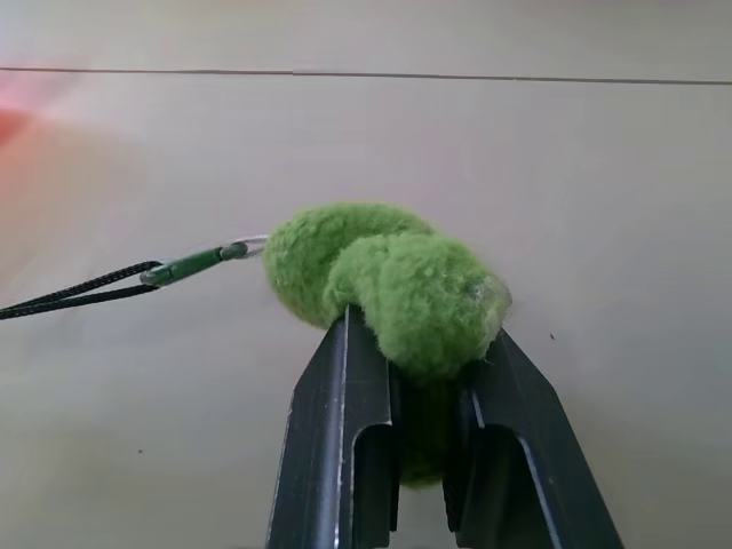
**How distant is pixel <87, 355> from pixel <361, 302> in centimetres?**
9.1 cm

**Which of pixel <367, 331> and pixel <87, 355> is at the front, depth-wise?**
Pixel <367, 331>

**Give me the range from the camera to pixel <485, 392>. Report lengths in centimetres.**
6.3 cm

**Determine whether pixel <342, 300> is positioned farther from the camera than pixel <285, 480>. Reply YES or NO.**
YES

**Tell me how far into the scene pixel <361, 302> sits, measured from the camera. Report lengths in centimetres.**
7.6 cm

